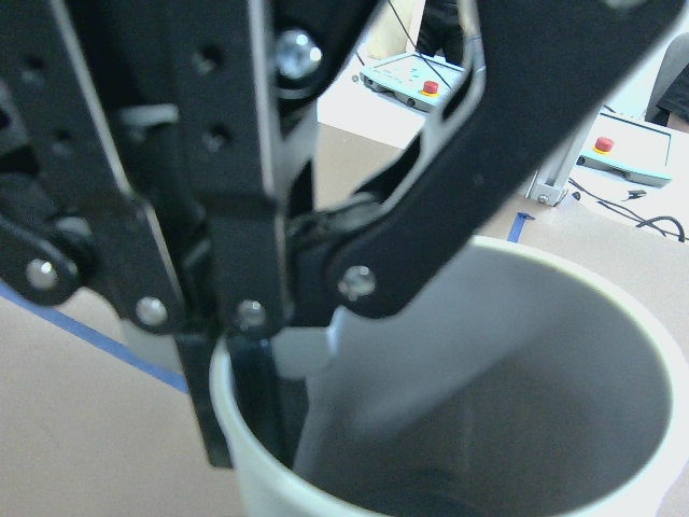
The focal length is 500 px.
Question: Is the cup at pixel (x=506, y=354) nearer to the point the photo was taken from than point (x=478, y=229)? True or false?
Answer: False

Question: How far would I have to move to get from point (x=3, y=308) to the cup at pixel (x=506, y=354) in a straight line? (in cm)
Answer: 35.6 cm

Question: Which is farther away in this picture, point (x=208, y=150) or point (x=526, y=399)?
Answer: Point (x=526, y=399)

